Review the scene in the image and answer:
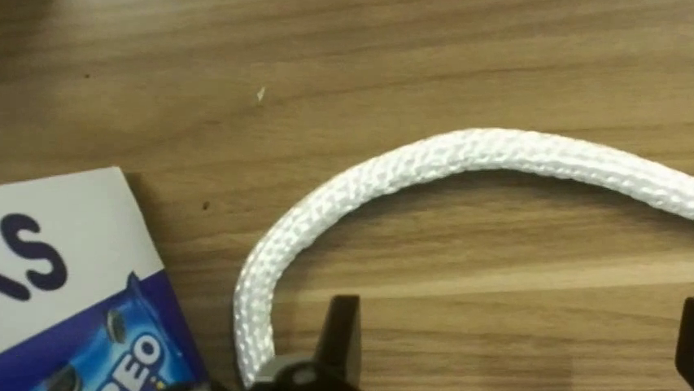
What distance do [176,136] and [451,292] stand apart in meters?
0.115

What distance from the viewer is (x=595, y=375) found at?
0.206 meters

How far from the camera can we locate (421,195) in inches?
8.32

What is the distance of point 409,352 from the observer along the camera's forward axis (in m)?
0.218

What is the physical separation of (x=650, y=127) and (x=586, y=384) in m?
0.094

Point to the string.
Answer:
[496, 150]

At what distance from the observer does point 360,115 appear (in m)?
0.213

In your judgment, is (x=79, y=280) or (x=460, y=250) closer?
(x=79, y=280)

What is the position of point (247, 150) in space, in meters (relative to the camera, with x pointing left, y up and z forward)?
(0.035, 0.016, 0.222)

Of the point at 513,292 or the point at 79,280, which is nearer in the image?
the point at 79,280

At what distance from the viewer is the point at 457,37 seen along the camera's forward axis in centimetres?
20.4

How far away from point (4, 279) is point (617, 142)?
186mm

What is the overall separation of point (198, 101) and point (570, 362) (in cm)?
16.5

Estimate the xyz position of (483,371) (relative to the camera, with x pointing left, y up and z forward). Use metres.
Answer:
(-0.051, -0.065, 0.214)

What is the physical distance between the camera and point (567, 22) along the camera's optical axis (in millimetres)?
196

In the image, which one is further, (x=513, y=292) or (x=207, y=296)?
(x=207, y=296)

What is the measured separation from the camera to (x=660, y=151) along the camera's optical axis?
0.194m

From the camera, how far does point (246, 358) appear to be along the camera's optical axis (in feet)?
0.724
